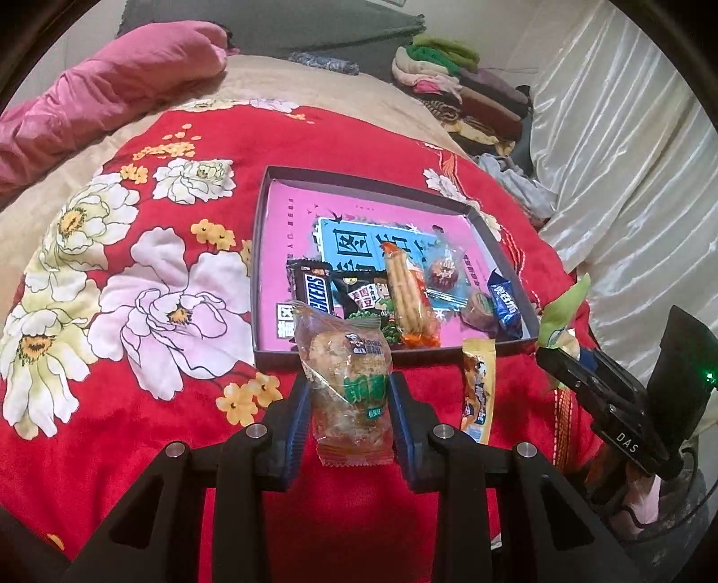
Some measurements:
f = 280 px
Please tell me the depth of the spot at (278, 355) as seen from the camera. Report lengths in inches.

That's 6.5 inches.

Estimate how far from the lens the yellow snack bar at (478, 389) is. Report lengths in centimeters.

That's 20.4 centimeters.

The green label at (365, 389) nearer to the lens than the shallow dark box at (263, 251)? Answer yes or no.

yes

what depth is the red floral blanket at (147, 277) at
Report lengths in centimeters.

19.3 centimeters, roughly.

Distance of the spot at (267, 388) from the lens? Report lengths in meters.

0.168 meters or so.

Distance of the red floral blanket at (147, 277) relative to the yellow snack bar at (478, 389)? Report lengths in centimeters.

They're about 29.9 centimeters apart.

